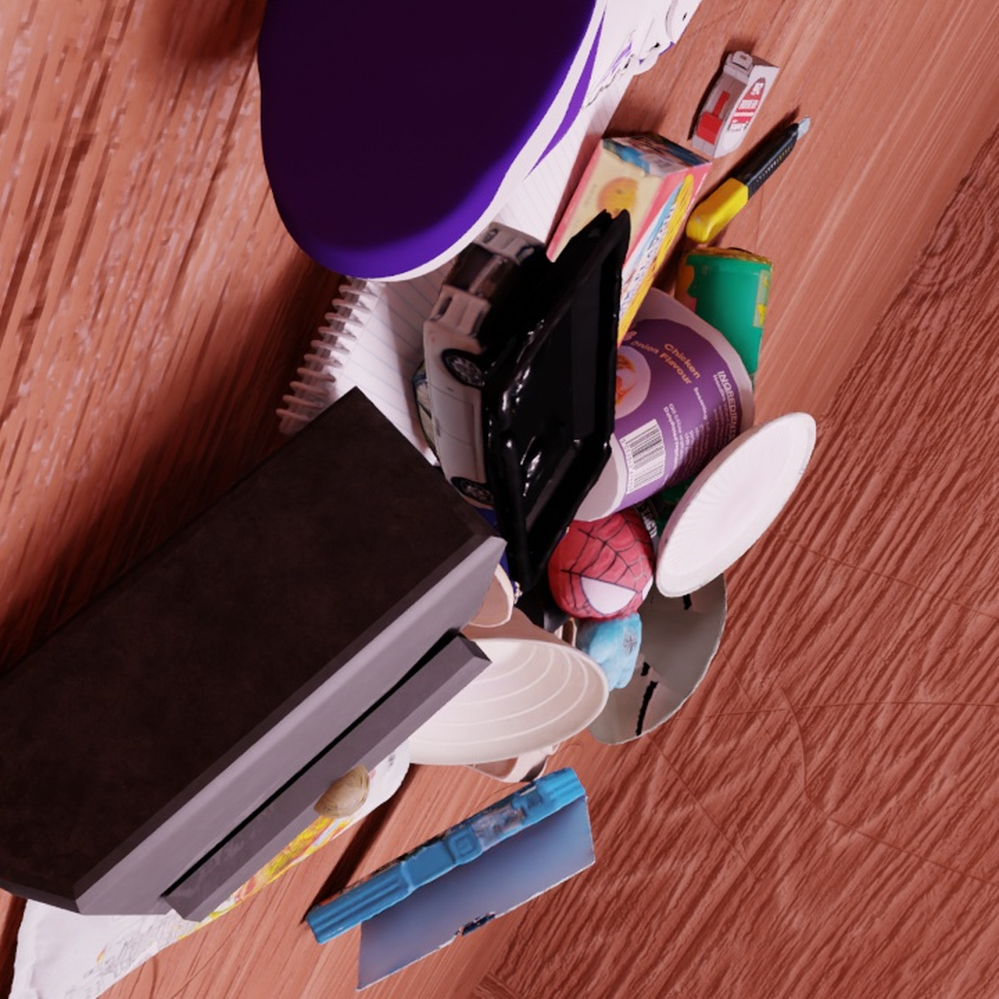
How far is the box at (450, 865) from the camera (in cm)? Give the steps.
Edges: (317, 943), (586, 794)
Physical size across the line of sight: about 25.7 cm
Size in pixels = sqrt((586 - 317)^2 + (943 - 794)^2) = 308 px
Focal length: about 1270 px
Distance from the camera = focal length * physical size / size in pixels = 1270 * 25.7 / 308 = 106.0 cm
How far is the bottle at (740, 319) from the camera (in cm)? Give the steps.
Edges: (699, 246), (675, 505)
Physical size across the line of sight: about 18.8 cm
Size in pixels = sqrt((699 - 675)^2 + (505 - 246)^2) = 260 px
Distance from the camera = focal length * physical size / size in pixels = 1270 * 18.8 / 260 = 91.8 cm
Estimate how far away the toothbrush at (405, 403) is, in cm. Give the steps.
Edges: (319, 411), (427, 411)
Physical size across the line of sight: about 4.9 cm
Size in pixels = 427 - 319 = 108 px
Distance from the camera = focal length * physical size / size in pixels = 1270 * 4.9 / 108 = 57.6 cm
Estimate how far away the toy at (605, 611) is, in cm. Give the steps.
Edges: (610, 515), (610, 690)
Physical size across the line of sight: about 11.8 cm
Size in pixels = 690 - 515 = 175 px
Distance from the camera = focal length * physical size / size in pixels = 1270 * 11.8 / 175 = 85.6 cm
